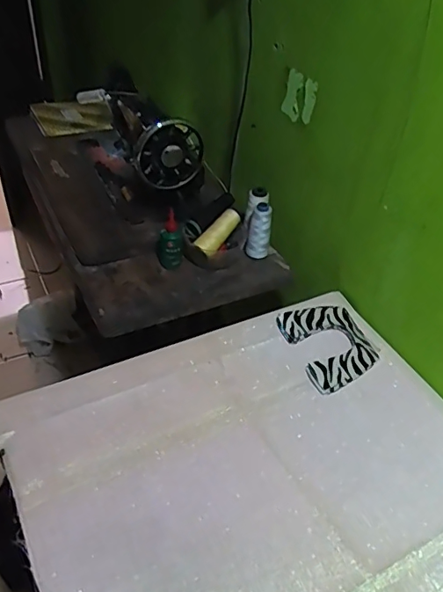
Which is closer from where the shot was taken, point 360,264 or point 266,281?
point 360,264

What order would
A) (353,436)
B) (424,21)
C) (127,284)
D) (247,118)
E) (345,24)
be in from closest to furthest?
(424,21)
(353,436)
(345,24)
(127,284)
(247,118)

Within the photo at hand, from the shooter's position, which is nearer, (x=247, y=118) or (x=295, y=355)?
(x=295, y=355)

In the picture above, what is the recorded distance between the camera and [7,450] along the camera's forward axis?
2.246ft

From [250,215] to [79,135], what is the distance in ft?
2.088

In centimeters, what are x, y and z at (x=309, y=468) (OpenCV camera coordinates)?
(12.0, 23.4, 69.6)

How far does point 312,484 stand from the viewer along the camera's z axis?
0.679 meters

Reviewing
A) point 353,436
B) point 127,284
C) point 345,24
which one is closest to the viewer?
point 353,436

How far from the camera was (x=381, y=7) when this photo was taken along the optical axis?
0.733 meters

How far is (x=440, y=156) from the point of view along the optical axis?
675 millimetres

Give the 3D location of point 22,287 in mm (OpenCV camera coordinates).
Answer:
(-821, -36, 2153)

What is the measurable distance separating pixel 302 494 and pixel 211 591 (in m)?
0.165

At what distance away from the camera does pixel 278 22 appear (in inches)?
37.14

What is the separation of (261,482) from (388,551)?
0.565ft

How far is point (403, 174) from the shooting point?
757 mm

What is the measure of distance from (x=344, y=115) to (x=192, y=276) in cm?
39.7

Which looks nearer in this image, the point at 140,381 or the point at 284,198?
the point at 140,381

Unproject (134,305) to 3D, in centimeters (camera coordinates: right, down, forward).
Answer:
(-15.9, 1.8, 95.0)

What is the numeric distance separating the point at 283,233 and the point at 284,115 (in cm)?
23.0

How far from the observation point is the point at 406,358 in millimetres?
833

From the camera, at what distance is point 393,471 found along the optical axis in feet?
2.289

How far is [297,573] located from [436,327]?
0.405 meters

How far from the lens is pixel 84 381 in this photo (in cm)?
76.7
